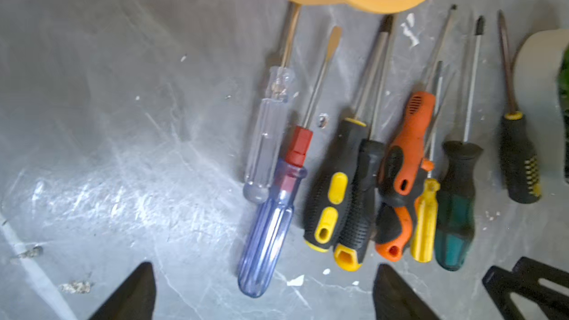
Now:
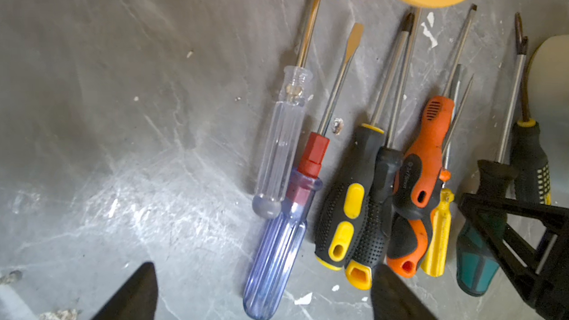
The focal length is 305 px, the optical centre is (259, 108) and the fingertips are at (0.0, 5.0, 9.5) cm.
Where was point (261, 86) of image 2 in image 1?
[249, 85]
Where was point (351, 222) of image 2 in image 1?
[335, 208]
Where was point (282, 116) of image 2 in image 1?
[267, 112]
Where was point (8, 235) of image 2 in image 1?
[32, 215]
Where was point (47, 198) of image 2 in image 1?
[63, 184]
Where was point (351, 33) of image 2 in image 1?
[330, 36]
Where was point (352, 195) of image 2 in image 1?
[336, 183]
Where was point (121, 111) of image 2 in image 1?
[125, 109]
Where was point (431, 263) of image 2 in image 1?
[418, 249]
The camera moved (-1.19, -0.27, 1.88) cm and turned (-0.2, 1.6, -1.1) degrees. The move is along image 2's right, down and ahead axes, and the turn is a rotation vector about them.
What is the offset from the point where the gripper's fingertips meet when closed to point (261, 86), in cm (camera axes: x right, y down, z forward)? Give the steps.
Same point in image 1: (249, 85)
Lens distortion: small
With the camera's turn undone = (249, 85) rotated by (0.2, -1.6, 1.1) degrees = (241, 84)
Parallax in x = 241 - 261 = -20 px
Pixels from centre = 241 - 259 = -18 px
Depth = (focal length × move right - pixels from centre × move ahead) / parallax = (305 × (-1.19) - (-18) × 1.88) / (-20) = (-362.95 - (-33.84)) / (-20) = -329.11 / (-20) = 16.5 cm
Right of the camera = (x - centre x) × depth / focal length = (261 - 259) × 16.5 / 305 = 0.1 cm
Down from the camera = (y - centre y) × depth / focal length = (86 - 108) × 16.5 / 305 = -1.2 cm
From the fingertips = (right, down, depth) - fingertips = (0.1, -1.2, 16.5) - (0.0, 5.0, 9.5) = (0.1, -6.2, 7.0) cm
If I closed now, would that point be between the fingertips? no
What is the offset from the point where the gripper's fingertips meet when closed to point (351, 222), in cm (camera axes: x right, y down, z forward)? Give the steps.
Same point in image 1: (335, 208)
Lens distortion: small
With the camera's turn undone = (335, 208) rotated by (0.2, -1.6, 1.1) degrees = (324, 208)
Parallax in x = 324 - 351 = -27 px
Pixels from centre = 324 - 259 = 65 px
Depth = (focal length × move right - pixels from centre × move ahead) / parallax = (305 × (-1.19) - 65 × 1.88) / (-27) = (-362.95 - 122.2) / (-27) = -485.15 / (-27) = 18.0 cm
Right of the camera ≈ 5.4 cm
Down from the camera ≈ 6.3 cm
From the fingertips = (right, down, depth) - fingertips = (5.4, 6.3, 18.0) - (0.0, 5.0, 9.5) = (5.4, 1.3, 8.5) cm
If I closed now, would that point be between the fingertips? no
